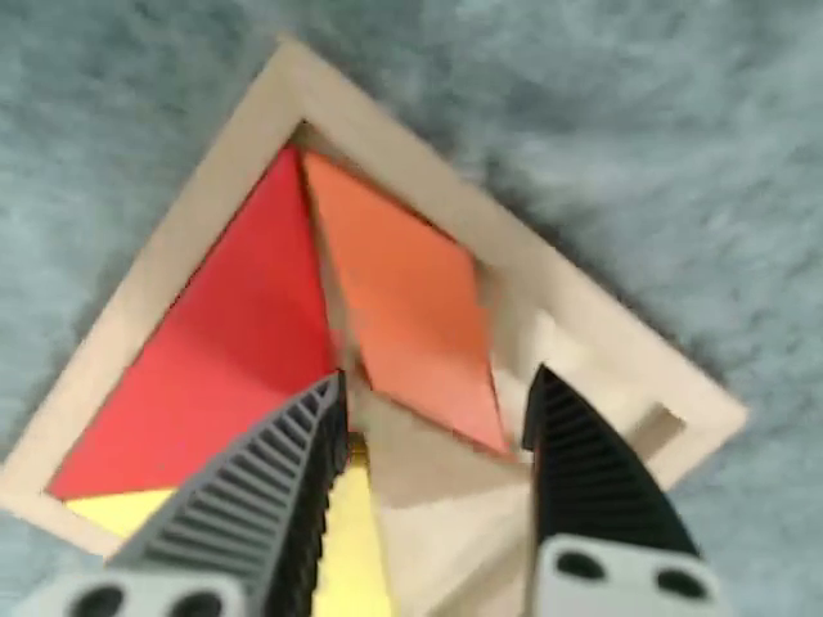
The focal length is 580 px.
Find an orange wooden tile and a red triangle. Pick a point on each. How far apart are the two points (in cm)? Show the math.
Orange wooden tile: pixel (406, 279), depth ≈ 11.8 cm
Red triangle: pixel (241, 341), depth ≈ 12.4 cm
Difference across the image ≈ 3.8 cm
Depth difference = 12.4 − 11.8 = 0.6 cm
Straight-line distance = √(difference across the image² + depth difference²) = √(3.8² + 0.6²) = 3.8 cm
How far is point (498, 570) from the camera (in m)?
0.153
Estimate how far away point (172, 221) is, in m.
0.113
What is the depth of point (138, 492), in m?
0.141
